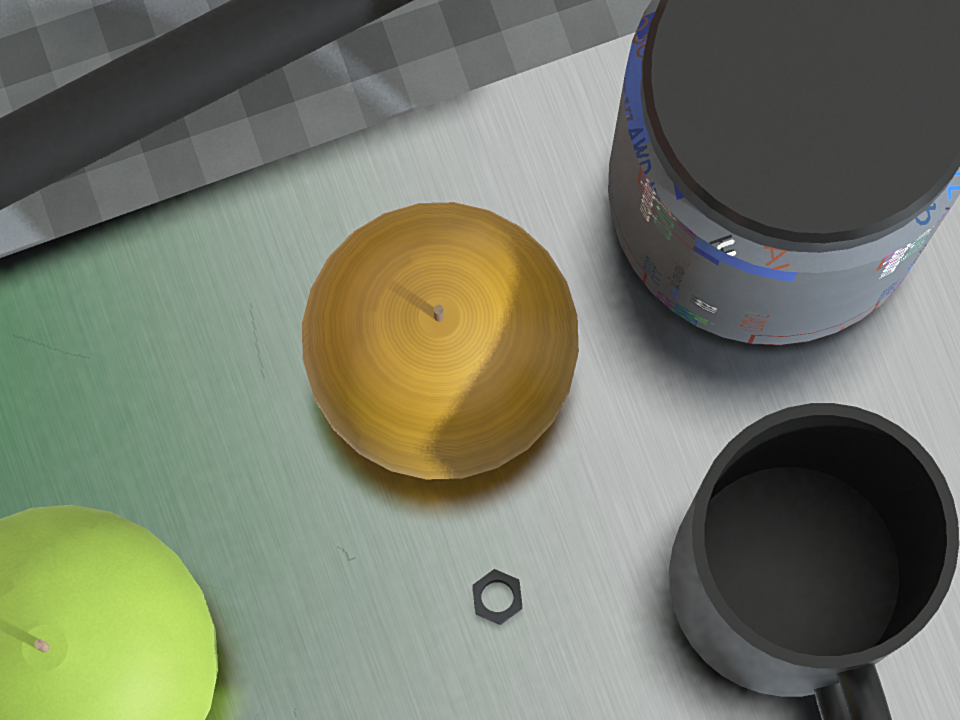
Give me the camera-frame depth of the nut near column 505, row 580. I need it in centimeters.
89.1 centimetres.
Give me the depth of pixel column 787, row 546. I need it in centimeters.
89.5 centimetres.
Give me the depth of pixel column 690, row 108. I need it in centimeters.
79.1 centimetres.
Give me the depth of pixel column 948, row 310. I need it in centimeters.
91.1 centimetres.
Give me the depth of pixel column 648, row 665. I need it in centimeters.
89.4 centimetres.
